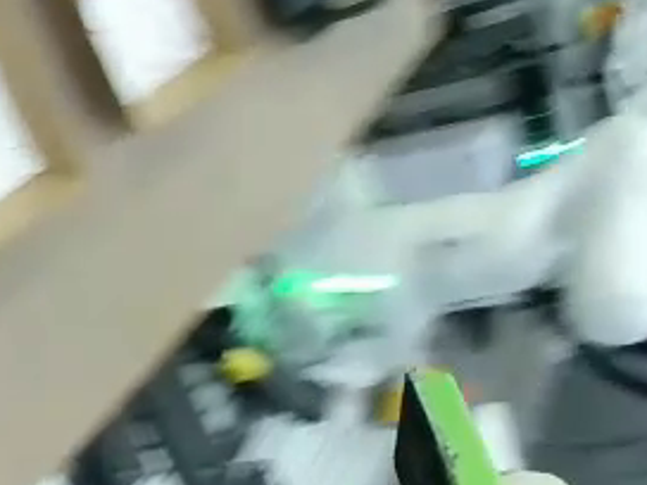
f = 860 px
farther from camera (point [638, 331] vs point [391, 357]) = point [391, 357]
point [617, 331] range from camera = 77 cm
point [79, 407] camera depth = 48 cm
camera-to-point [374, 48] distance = 83 cm
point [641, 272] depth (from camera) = 76 cm
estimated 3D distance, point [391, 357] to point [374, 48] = 38 cm
